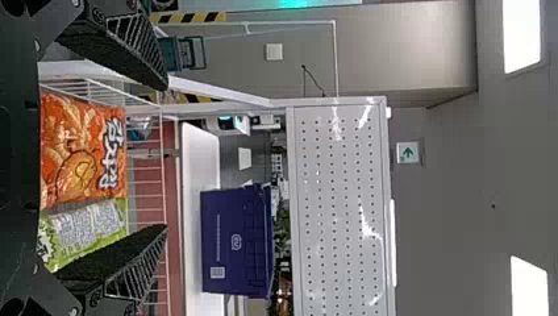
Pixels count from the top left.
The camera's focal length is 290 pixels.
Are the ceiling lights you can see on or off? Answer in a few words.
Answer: They are on.
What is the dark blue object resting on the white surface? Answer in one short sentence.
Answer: It is a plastic crate.
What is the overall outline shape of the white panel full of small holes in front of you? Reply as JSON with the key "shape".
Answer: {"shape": "rectangle"}
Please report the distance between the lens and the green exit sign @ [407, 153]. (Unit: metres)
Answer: 3.13
